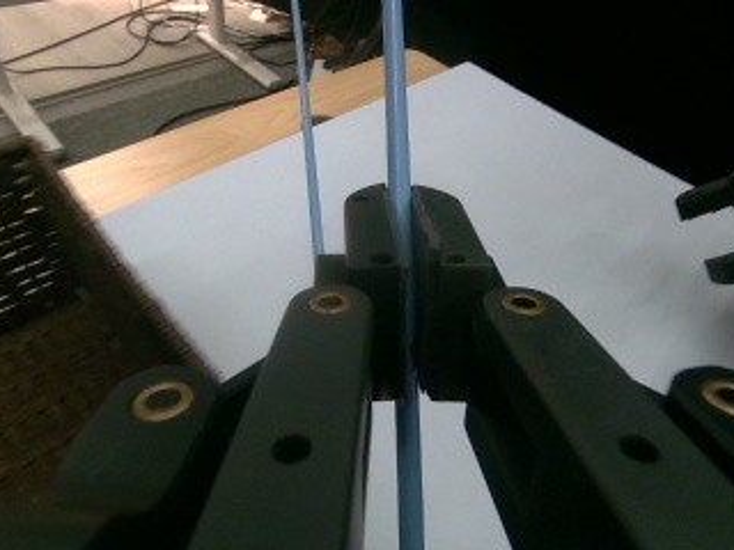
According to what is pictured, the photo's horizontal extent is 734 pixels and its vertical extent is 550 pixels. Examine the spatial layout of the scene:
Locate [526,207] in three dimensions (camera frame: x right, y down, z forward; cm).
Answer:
(15.6, -6.6, 48.5)

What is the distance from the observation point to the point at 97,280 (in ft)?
0.928

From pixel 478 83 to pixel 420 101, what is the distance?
0.106 meters

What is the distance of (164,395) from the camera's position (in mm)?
65

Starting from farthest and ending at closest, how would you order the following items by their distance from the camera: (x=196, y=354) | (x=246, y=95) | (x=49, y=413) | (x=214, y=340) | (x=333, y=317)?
(x=246, y=95), (x=214, y=340), (x=49, y=413), (x=196, y=354), (x=333, y=317)

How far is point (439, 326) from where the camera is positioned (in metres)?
0.088

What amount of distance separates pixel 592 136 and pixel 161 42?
181.7 centimetres

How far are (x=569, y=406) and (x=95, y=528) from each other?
0.167 ft

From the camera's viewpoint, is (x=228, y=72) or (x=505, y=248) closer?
(x=505, y=248)

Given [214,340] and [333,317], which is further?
[214,340]

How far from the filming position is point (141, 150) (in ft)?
1.605

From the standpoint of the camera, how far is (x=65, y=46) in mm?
1770

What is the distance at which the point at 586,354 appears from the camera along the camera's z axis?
0.068 meters

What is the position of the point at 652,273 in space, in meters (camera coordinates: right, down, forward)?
(0.258, -0.001, 0.445)

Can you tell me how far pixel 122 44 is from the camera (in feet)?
6.027

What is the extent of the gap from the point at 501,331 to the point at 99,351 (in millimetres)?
313

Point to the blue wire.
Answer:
(402, 173)

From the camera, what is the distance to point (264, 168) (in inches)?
18.36
